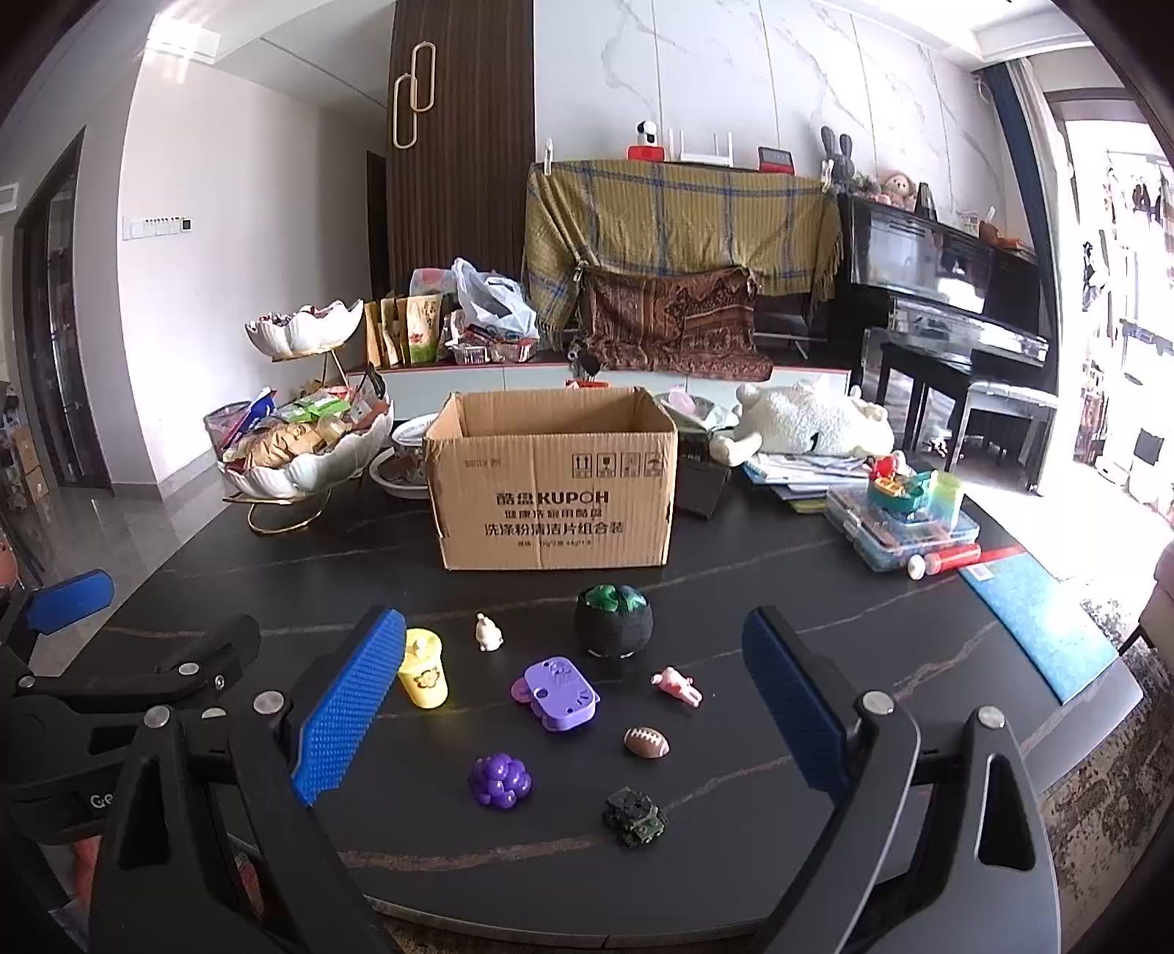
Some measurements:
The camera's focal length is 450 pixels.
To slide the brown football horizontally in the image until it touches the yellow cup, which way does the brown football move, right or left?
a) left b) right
a) left
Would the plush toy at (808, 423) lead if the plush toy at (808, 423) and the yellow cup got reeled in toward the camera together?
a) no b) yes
a) no
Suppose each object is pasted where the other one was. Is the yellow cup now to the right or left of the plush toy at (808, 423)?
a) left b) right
b) right
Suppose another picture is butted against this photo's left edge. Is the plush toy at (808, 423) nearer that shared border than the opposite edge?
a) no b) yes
a) no
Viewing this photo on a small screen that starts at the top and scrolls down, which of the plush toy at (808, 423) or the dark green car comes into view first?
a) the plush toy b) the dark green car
a) the plush toy
